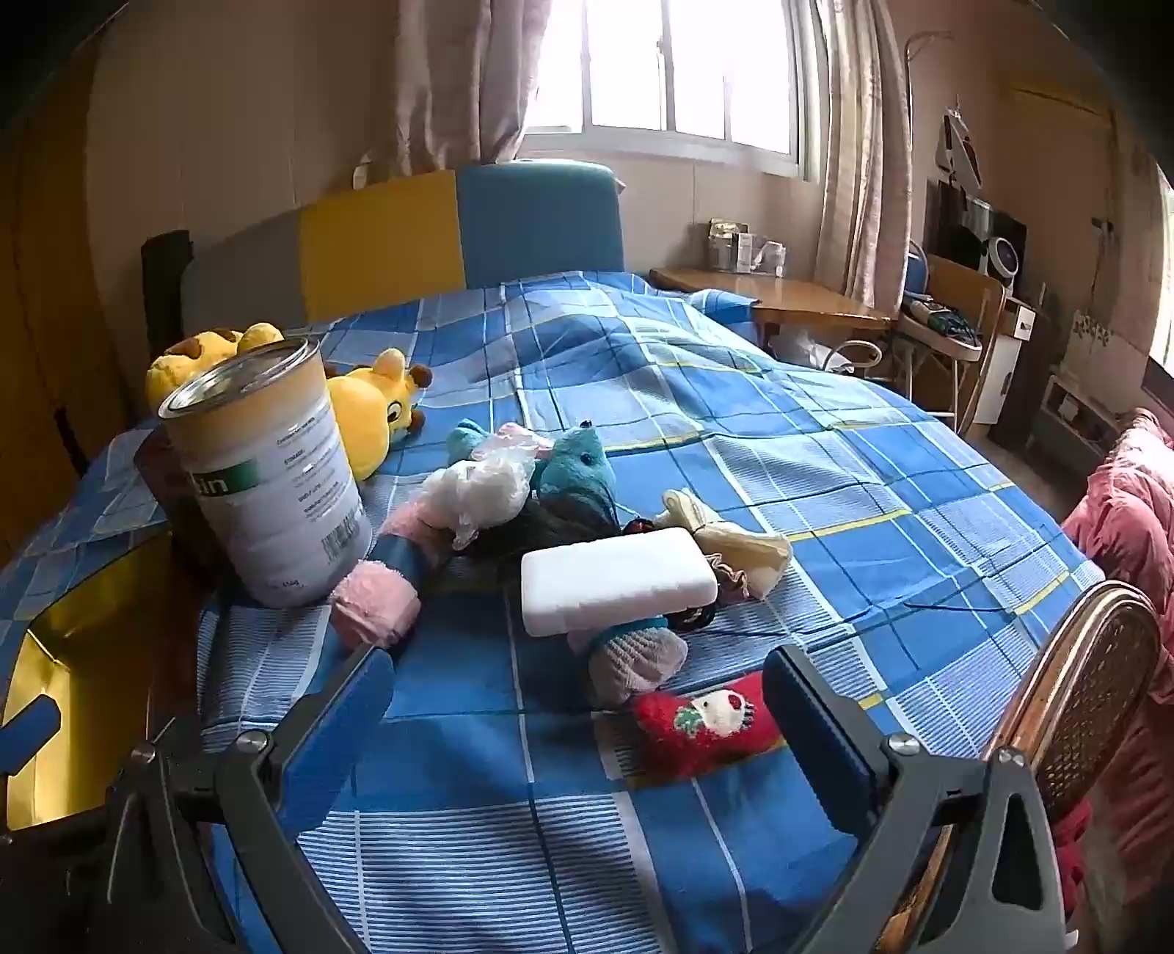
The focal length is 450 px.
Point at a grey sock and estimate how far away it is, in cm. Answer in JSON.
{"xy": [635, 661], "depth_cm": 21.3}
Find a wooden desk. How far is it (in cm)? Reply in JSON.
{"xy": [777, 293], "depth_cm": 99.8}
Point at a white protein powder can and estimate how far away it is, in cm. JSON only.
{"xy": [271, 470], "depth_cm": 22.4}
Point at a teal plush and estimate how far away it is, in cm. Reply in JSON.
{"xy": [580, 467], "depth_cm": 31.1}
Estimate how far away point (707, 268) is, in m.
1.23
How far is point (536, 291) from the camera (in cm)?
71.6
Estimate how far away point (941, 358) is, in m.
1.32
